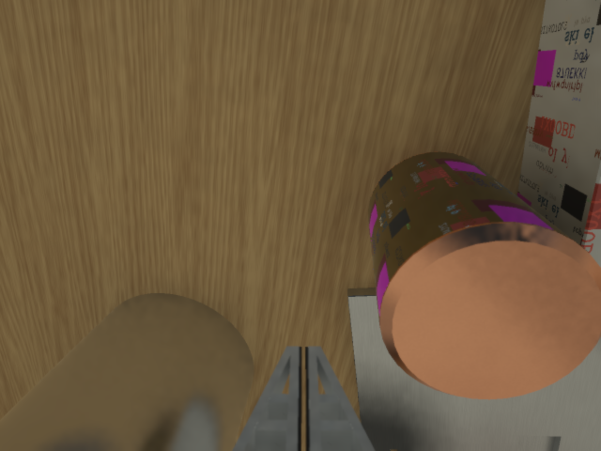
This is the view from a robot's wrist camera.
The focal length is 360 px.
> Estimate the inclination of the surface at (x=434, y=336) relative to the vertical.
Roughly 90°
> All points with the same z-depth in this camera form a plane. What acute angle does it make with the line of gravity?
Roughly 65°
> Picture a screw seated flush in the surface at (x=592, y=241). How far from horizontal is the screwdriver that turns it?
Roughly 90°
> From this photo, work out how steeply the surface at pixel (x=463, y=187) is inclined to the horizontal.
Roughly 90°
